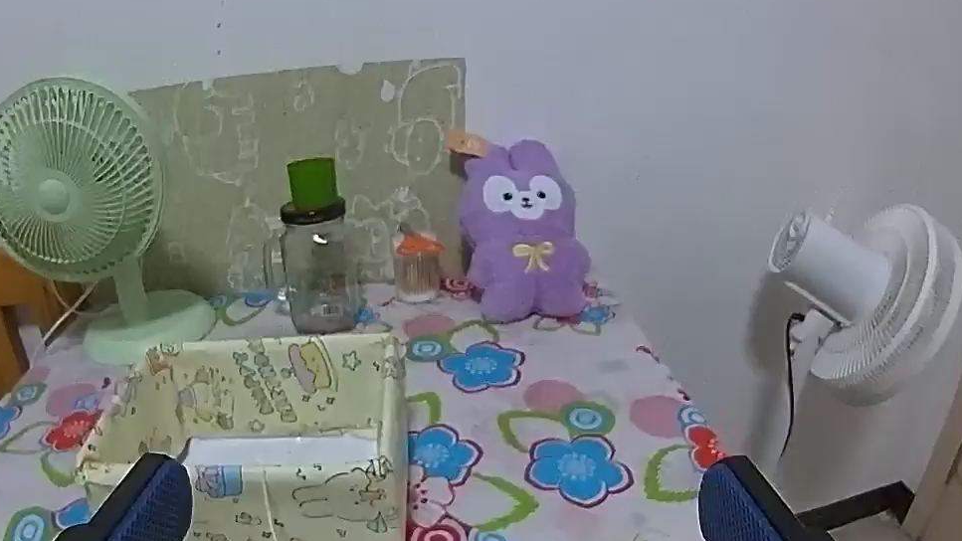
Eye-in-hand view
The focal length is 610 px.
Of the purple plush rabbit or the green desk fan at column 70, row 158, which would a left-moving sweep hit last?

the green desk fan

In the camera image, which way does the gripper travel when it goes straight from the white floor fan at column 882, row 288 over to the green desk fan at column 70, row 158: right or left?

left

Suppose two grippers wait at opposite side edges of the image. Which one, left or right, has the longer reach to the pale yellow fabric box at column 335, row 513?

right

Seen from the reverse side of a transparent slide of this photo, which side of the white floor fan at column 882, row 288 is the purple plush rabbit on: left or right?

right

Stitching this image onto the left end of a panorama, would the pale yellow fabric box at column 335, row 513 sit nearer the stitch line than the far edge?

no

